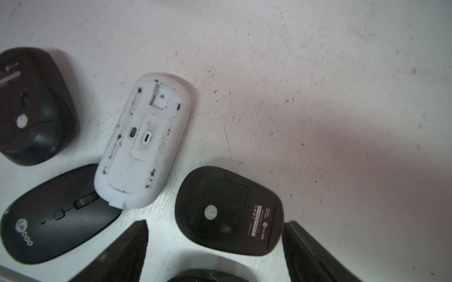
Suppose a half-photo thumbnail must include the white mouse at [137, 160]. Which half, left or right, should it show?

left

The black mouse at [60, 213] would end up on which side, right or left, if the picture were turned through 180°?

right

Is the x-value of the white mouse at [137, 160] larger than that of the black mouse at [60, 213] in the image?

yes

If a banner gradually covered the image from the bottom up, which of the white mouse at [137, 160] or the black mouse at [60, 213] would be hidden first?

the black mouse

